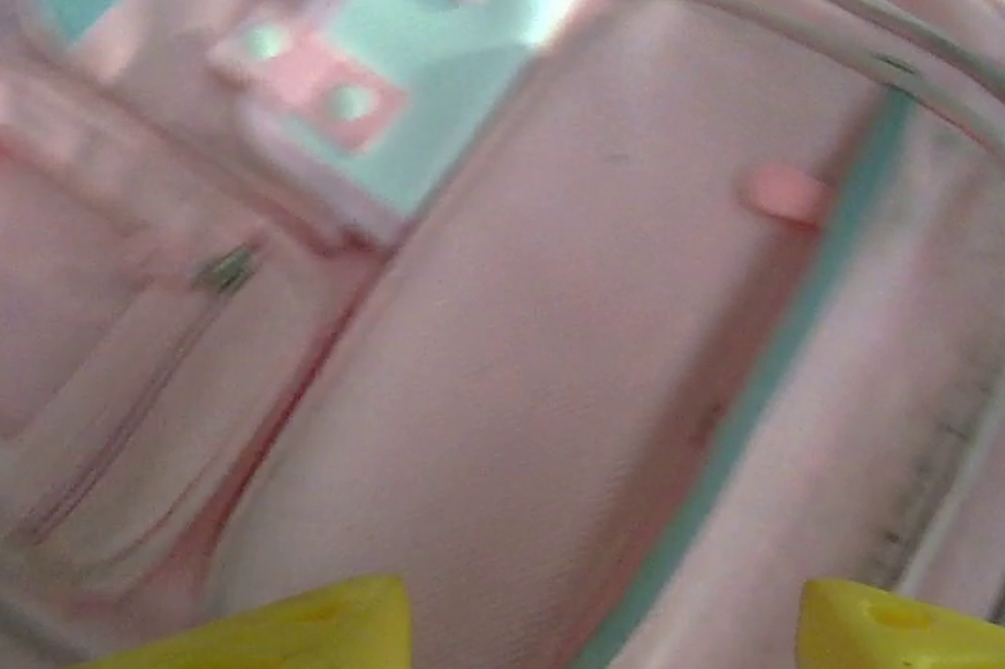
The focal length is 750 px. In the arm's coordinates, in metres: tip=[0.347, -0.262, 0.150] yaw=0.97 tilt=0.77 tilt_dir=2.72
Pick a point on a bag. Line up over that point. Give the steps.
Bag: at (605, 269)
Where the gripper would land: (658, 596)
Offset right in the image ≈ -0.011 m
Offset up in the image ≈ 0.080 m
Image right, in the arm's axes = (cos(yaw), sin(yaw)) = (cos(0.97), sin(0.97)) = (0.565, 0.825)
Image up, in the arm's axes = (-sin(yaw), cos(yaw)) = (-0.825, 0.565)
Move = offset right × image right + offset up × image up = -0.011 × (0.565, 0.825) + 0.080 × (-0.825, 0.565) = (-0.072, 0.036) m
Goal = tip + move = (0.347, -0.262) + (-0.072, 0.036) = (0.275, -0.226) m
Length of the move = √((-0.072)² + 0.036²) = 0.080 m
Lined up already (within 0.02 m)? 0.080 ≥ 0.02, so no
